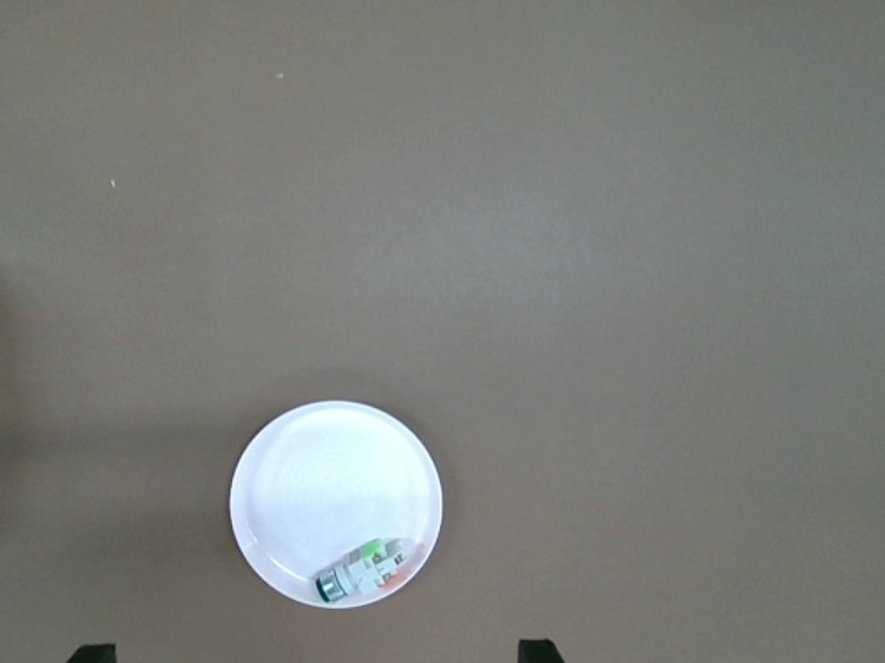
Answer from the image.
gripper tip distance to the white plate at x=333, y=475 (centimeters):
44
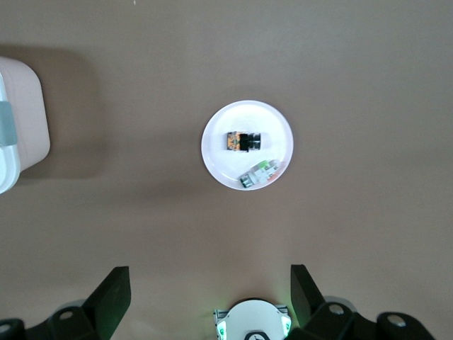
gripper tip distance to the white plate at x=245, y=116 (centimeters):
43
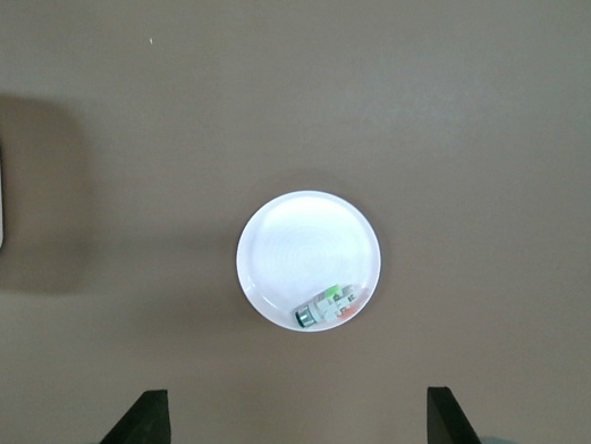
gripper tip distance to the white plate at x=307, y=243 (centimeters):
41
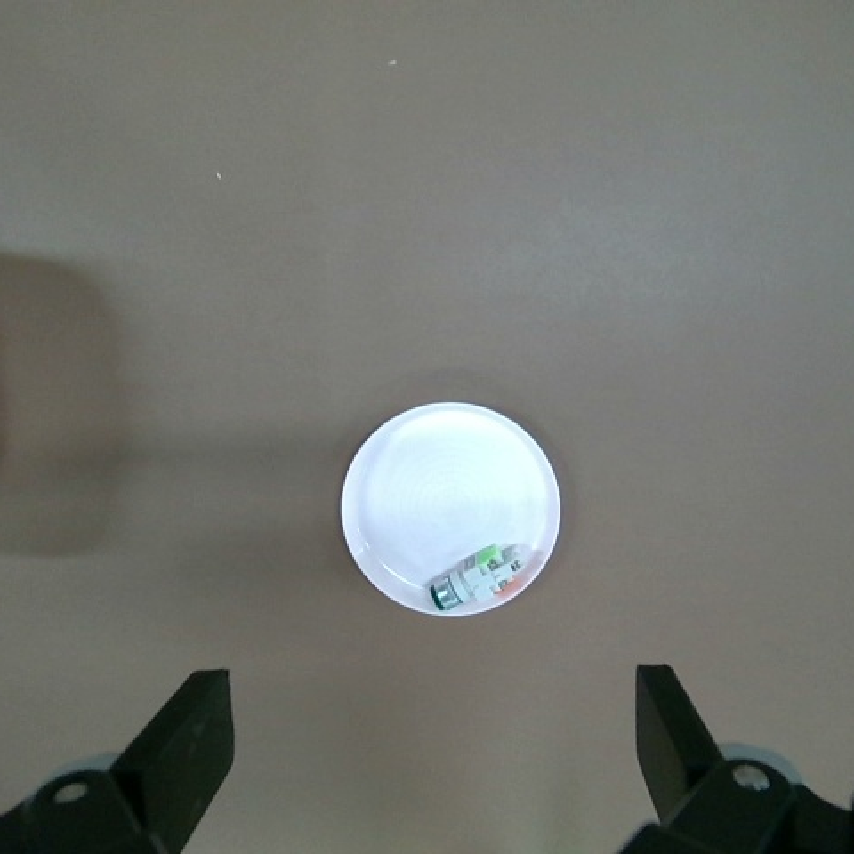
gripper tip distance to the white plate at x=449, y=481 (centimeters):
43
